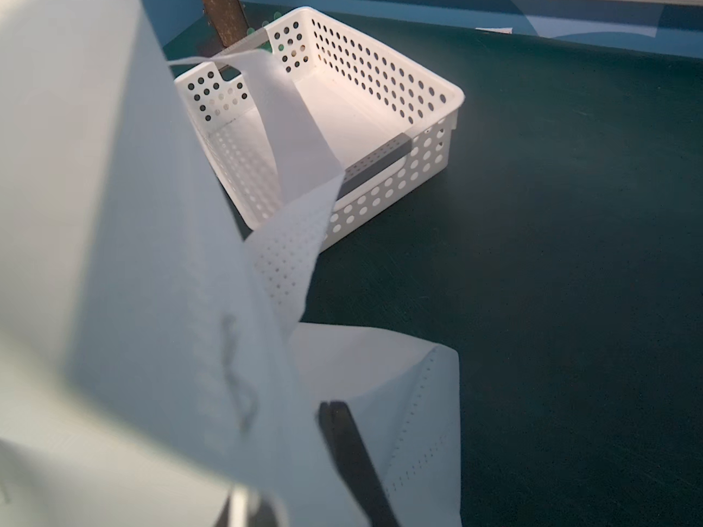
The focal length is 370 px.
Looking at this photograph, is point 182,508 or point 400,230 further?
point 400,230

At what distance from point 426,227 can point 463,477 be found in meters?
0.18

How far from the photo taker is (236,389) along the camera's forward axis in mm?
83

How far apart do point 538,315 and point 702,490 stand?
11.0cm

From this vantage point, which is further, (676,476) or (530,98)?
(530,98)

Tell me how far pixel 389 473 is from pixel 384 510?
15.8 centimetres

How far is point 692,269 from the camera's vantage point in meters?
0.30

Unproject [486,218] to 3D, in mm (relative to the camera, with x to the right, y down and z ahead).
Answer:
(119, -40, 354)

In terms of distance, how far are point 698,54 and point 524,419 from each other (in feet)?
1.32

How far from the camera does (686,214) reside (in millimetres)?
328

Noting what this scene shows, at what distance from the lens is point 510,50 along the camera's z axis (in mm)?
475

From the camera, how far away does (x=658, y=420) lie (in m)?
0.26

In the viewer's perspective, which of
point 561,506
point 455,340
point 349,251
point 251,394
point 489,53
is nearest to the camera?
point 251,394

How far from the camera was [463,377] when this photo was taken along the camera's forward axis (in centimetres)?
28.8

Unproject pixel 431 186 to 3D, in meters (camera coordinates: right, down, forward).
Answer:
(0.077, -0.074, 0.382)

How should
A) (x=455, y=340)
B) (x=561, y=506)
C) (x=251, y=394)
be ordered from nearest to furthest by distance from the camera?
(x=251, y=394)
(x=561, y=506)
(x=455, y=340)

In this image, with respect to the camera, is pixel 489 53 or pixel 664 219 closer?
pixel 664 219

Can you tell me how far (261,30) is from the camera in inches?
17.99

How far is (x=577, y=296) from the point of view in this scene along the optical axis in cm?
30.7

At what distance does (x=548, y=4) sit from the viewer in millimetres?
459

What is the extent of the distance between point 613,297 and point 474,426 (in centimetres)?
13.5

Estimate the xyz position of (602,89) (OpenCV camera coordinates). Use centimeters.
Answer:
(25.7, -17.2, 41.4)

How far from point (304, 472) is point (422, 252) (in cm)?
28.1
